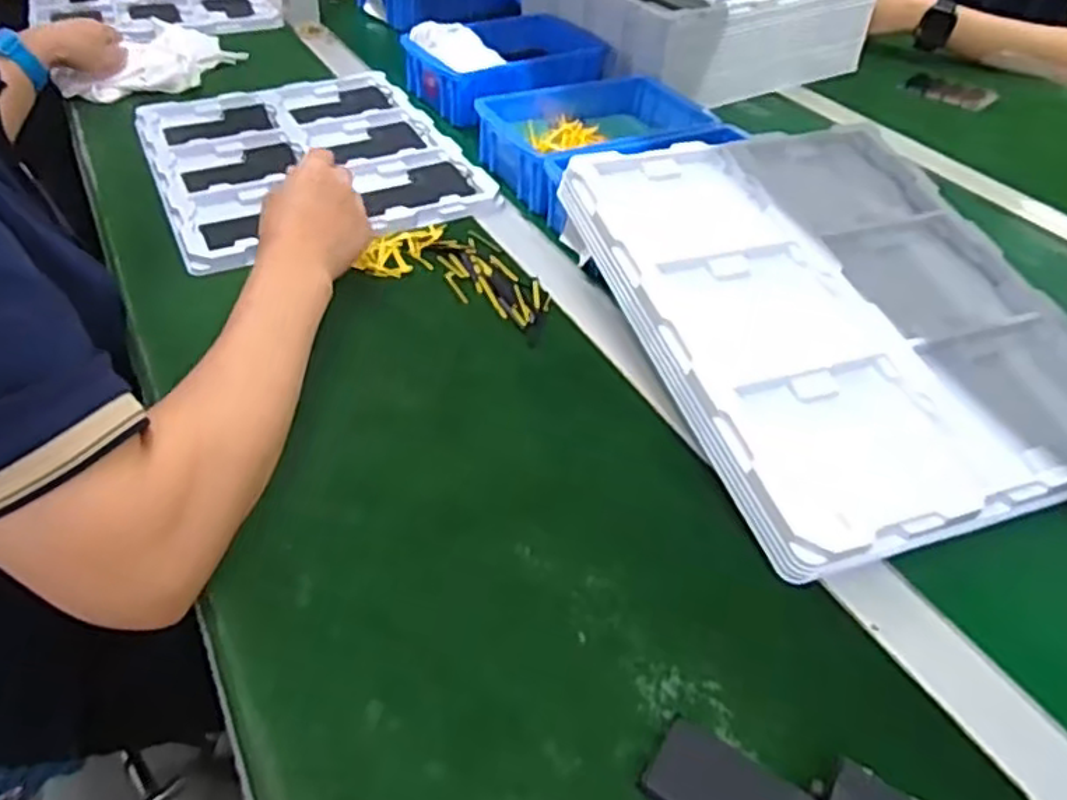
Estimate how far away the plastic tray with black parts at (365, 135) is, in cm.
83.3
